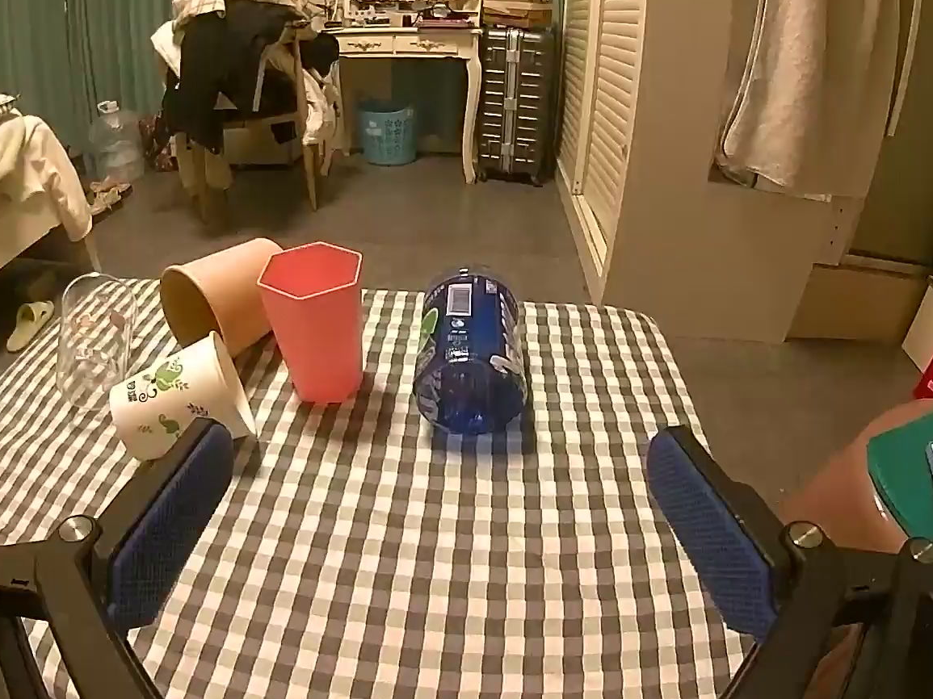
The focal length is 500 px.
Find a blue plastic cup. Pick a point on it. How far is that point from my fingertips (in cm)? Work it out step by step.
Where the fingertips would meet: at (448, 417), depth ≈ 12.9 cm
Blue plastic cup: at (472, 353), depth ≈ 27.7 cm
Ahead = object depth - fingertip depth = 27.7 - 12.9 = 14.8 cm
Right of the fingertips ≈ 1.5 cm
Down from the fingertips ≈ 0.5 cm
Total distance = √(ahead² + right² + down²) = √(14.8² + 1.5² + 0.5²) = 14.9 cm
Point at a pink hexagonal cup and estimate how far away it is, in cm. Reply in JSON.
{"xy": [316, 321], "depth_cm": 28.5}
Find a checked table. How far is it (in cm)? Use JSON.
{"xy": [443, 547], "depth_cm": 23.1}
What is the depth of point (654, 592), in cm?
19.9
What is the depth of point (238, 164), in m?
2.273
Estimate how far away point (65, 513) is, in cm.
21.6
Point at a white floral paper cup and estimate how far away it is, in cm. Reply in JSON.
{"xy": [177, 398], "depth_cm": 24.9}
